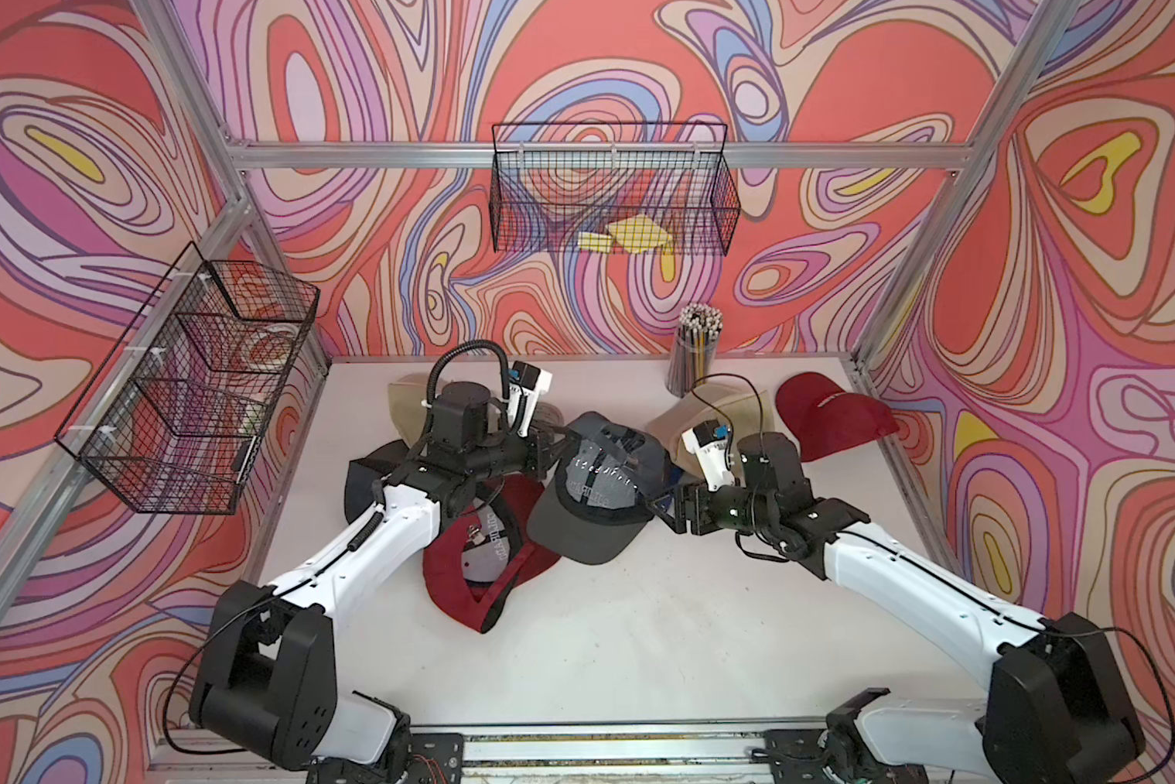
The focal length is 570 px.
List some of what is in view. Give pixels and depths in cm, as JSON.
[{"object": "yellow sticky notes", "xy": [635, 232], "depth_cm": 92.3}, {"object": "pencil cup with pencils", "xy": [695, 341], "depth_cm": 104.6}]
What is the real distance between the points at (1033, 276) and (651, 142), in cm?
59.6
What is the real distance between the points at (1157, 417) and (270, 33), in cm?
122.1
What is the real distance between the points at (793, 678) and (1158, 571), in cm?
44.0
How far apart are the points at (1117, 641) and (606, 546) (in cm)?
65.2
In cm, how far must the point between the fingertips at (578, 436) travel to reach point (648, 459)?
11.0
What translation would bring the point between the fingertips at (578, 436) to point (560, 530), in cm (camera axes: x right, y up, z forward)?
-2.7, -15.1, 8.8
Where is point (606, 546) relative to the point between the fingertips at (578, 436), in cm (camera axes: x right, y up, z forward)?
4.6, -18.1, 11.3
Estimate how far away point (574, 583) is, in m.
0.914
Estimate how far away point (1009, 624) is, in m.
0.456
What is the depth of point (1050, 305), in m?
0.783
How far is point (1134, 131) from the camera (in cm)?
67.3
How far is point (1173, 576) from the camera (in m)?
0.625
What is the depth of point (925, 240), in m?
1.027
